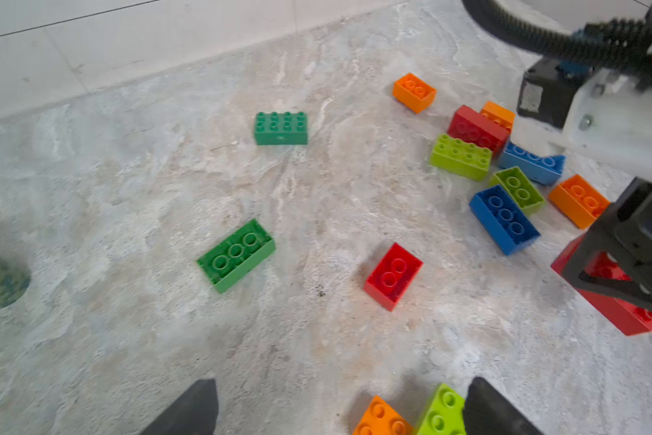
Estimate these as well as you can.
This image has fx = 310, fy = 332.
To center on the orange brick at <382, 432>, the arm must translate right.
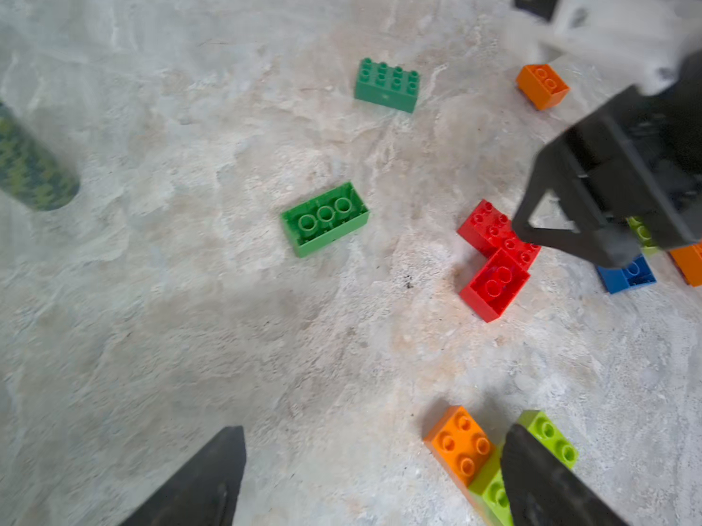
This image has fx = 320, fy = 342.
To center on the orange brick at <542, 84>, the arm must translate right.
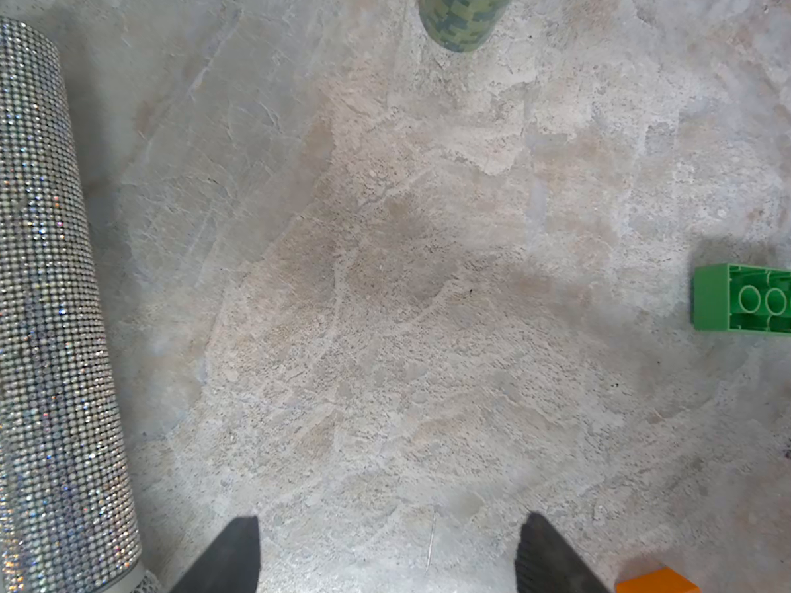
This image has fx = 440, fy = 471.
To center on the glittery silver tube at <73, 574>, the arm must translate left.
